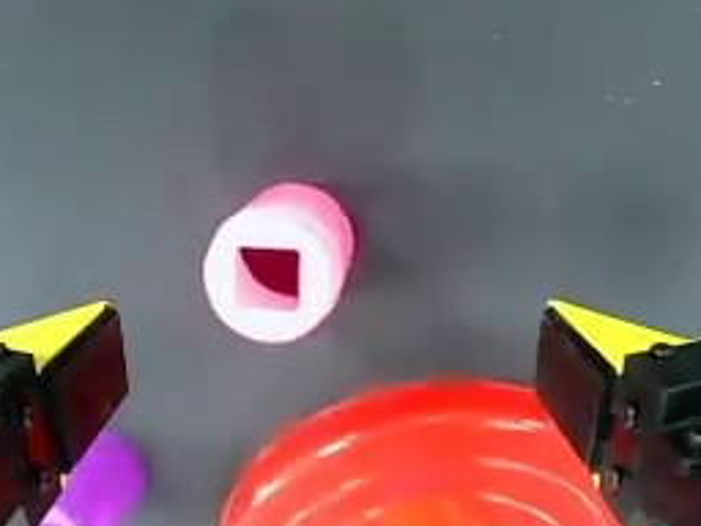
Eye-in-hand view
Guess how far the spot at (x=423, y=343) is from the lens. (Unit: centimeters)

19.7 cm.

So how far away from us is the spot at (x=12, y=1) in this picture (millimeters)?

183 mm.

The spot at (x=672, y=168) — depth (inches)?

7.1 in.

